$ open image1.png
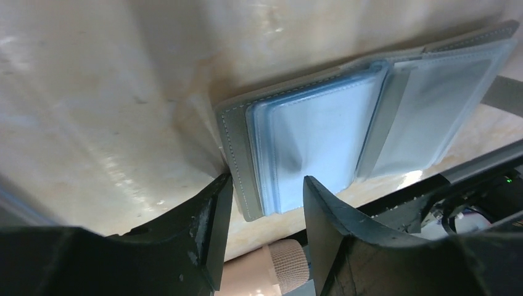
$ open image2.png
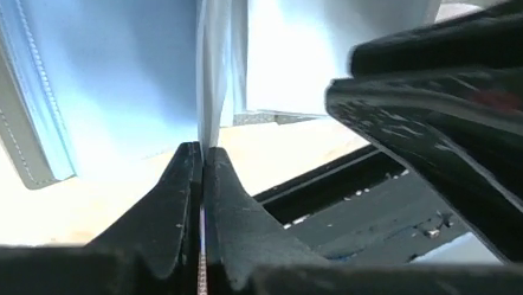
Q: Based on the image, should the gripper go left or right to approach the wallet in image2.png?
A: left
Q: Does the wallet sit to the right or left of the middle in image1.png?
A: right
